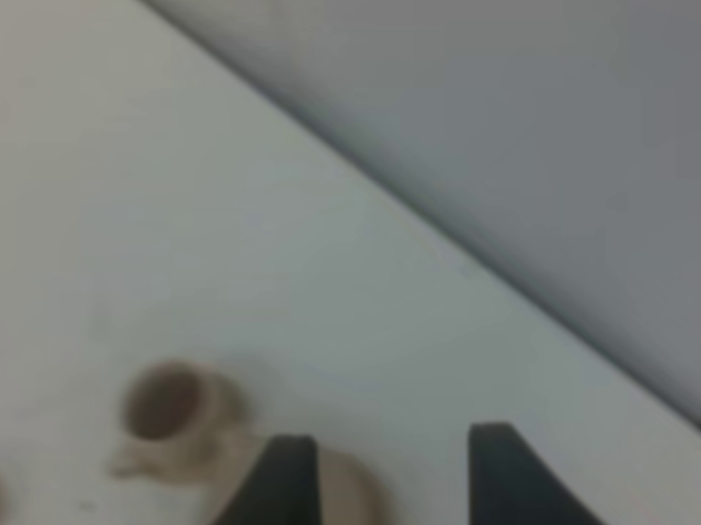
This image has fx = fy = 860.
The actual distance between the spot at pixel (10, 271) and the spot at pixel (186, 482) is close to 22.1 cm.
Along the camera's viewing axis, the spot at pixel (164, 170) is 65.5 cm out.
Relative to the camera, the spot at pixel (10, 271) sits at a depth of 62.0 cm.
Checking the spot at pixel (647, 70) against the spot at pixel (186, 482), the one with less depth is the spot at pixel (647, 70).
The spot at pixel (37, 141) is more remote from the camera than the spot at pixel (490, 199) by 16.4 cm.
